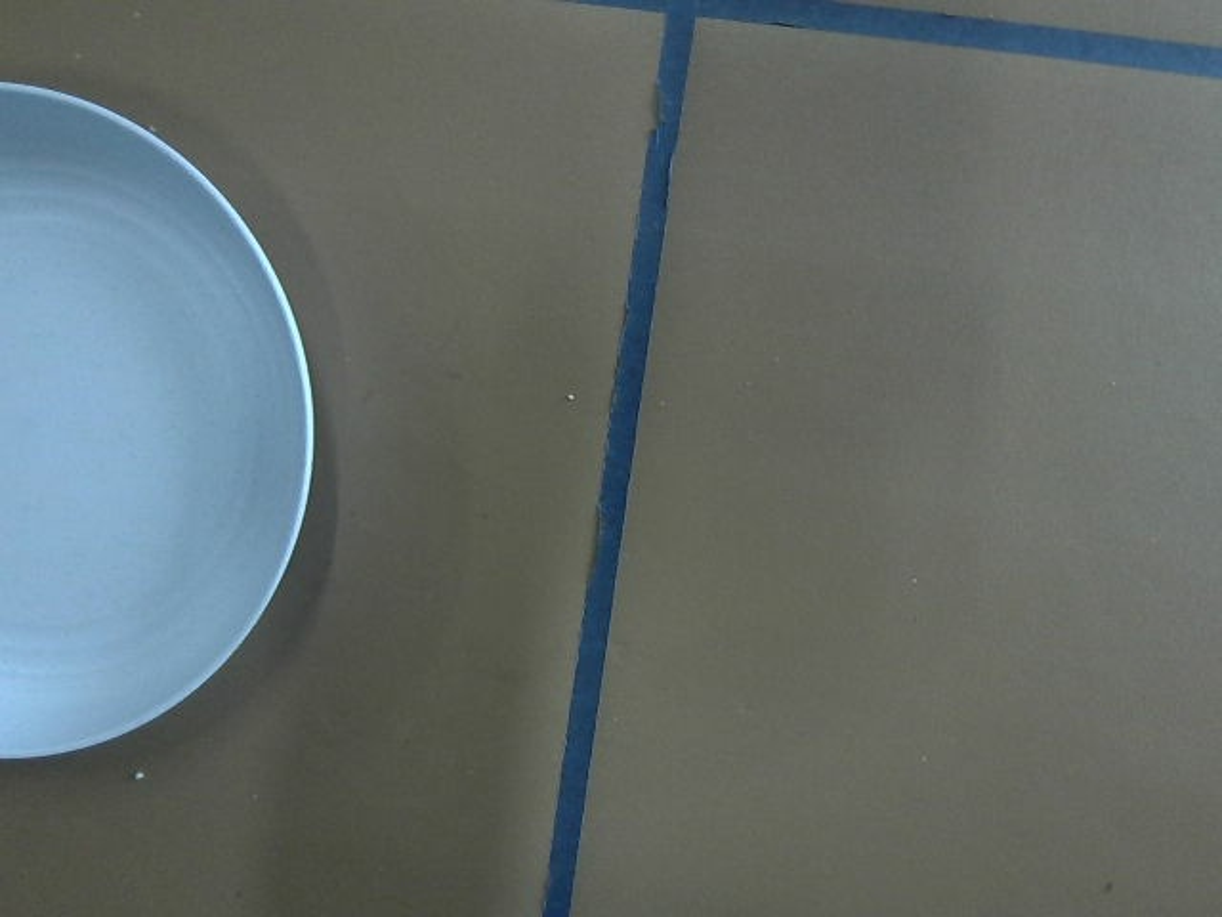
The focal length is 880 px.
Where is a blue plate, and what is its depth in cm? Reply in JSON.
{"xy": [159, 421], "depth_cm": 31.5}
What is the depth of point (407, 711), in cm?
32.3
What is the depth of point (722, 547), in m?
0.31
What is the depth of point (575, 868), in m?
0.32
